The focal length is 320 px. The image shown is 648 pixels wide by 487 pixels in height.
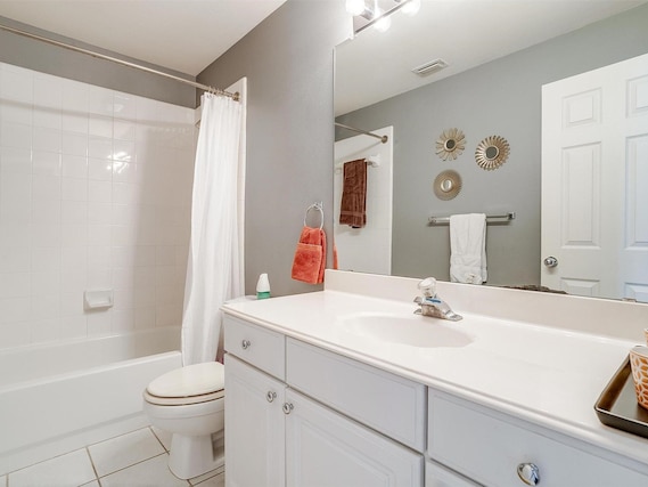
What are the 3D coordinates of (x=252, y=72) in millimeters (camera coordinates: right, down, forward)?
(-460, -1086, 2010)

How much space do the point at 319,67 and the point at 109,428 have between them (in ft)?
7.19

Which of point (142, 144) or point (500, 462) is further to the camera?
point (142, 144)

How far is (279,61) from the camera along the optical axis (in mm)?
1799

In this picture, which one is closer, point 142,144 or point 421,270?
point 421,270

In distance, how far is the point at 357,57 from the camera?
1426 mm

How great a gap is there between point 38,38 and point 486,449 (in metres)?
2.33

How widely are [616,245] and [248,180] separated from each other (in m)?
1.76

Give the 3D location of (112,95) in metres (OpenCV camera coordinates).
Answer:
(-1.53, -1.07, 2.24)

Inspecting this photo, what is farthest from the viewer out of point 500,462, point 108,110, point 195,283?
point 108,110

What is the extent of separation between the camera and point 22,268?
1.92 meters

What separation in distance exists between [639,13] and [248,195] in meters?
1.76

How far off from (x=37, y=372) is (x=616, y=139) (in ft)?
9.78

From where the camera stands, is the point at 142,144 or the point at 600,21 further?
the point at 142,144

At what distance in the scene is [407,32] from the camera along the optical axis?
1.28m

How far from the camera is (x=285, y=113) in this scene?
69.5 inches

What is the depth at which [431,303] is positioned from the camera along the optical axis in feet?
3.41

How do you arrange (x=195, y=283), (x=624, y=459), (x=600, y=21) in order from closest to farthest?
(x=624, y=459)
(x=600, y=21)
(x=195, y=283)

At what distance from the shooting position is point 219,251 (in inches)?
75.0

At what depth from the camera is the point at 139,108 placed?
92.8 inches

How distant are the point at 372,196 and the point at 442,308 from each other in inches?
22.4

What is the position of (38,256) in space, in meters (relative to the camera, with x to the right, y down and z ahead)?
(-1.85, 0.08, 1.97)

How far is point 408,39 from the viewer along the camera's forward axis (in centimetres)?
127
